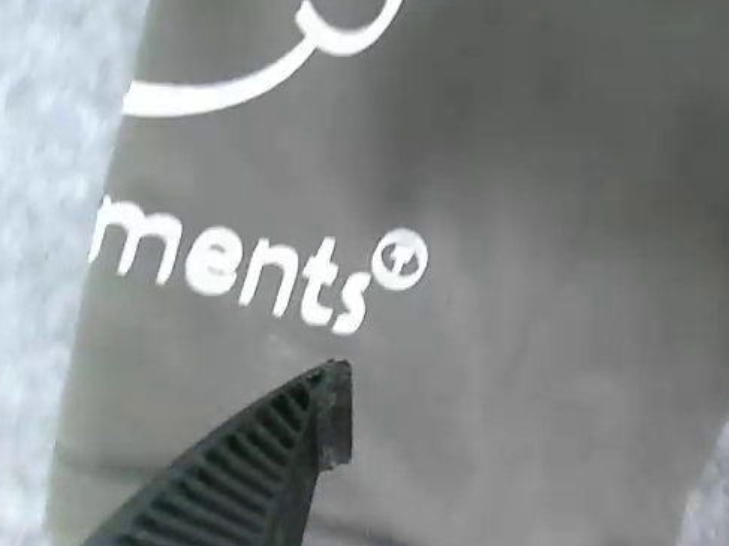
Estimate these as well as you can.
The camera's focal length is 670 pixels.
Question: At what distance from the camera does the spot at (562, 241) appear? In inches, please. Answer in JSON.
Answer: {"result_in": 6.4}

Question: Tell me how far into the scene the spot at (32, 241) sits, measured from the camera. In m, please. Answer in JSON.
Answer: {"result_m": 0.185}

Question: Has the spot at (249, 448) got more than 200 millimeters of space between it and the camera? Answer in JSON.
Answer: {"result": false}

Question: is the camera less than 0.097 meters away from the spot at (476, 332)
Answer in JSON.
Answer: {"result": false}

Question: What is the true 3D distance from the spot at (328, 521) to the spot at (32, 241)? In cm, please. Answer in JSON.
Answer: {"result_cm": 11.1}

